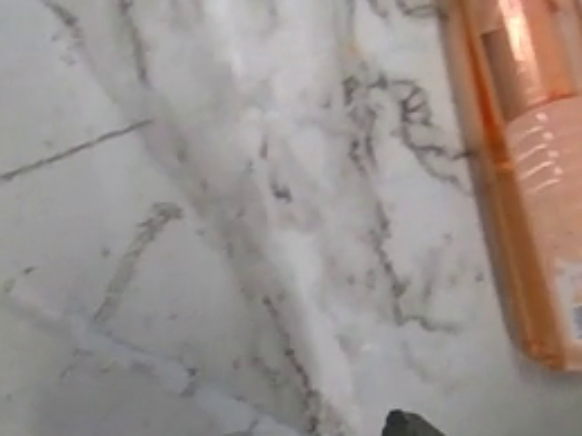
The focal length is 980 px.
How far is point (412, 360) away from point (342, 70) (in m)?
0.056

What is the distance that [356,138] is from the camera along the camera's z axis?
0.608 feet

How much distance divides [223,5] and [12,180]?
5.0 cm

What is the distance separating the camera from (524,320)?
184mm

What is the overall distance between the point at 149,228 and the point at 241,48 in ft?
0.121

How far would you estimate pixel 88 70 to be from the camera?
0.177 metres

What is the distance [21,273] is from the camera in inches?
6.94

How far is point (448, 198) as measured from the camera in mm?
188

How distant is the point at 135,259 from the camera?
0.179 m

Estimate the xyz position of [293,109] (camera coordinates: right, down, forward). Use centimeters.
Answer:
(0.0, -2.0, 18.3)

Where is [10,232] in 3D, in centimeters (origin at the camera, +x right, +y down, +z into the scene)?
(-5.2, 0.3, 17.6)

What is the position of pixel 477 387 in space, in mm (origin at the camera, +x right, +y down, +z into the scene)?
(36, 33, 190)

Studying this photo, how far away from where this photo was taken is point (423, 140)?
0.614 feet

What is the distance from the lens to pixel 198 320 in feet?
0.596

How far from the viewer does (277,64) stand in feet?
0.599
